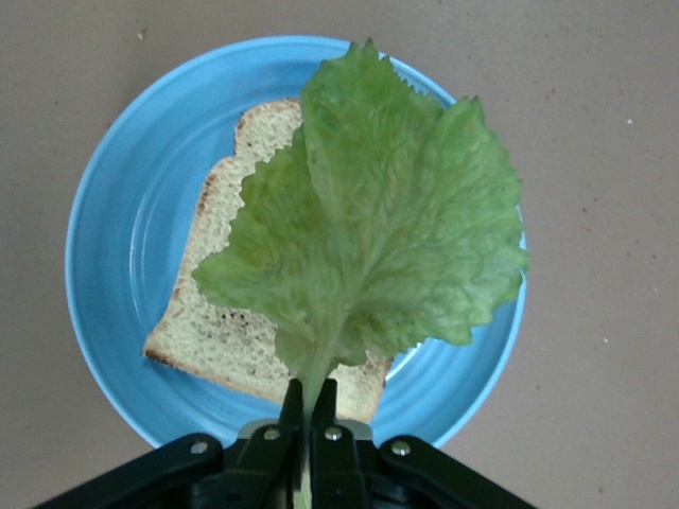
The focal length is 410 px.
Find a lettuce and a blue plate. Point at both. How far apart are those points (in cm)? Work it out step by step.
Lettuce: at (371, 233), depth ≈ 12.6 cm
Blue plate: at (117, 265), depth ≈ 18.4 cm
Gap across the image ≈ 11.1 cm
Depth gap = 18.4 − 12.6 = 5.8 cm
Straight-line distance = √(gap across the image² + depth gap²) = √(11.1² + 5.8²) = 12.5 cm
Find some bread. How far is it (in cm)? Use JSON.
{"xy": [226, 341], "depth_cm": 18.2}
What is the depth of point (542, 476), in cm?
20.9
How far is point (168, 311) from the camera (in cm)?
18.1
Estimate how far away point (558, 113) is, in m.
0.200
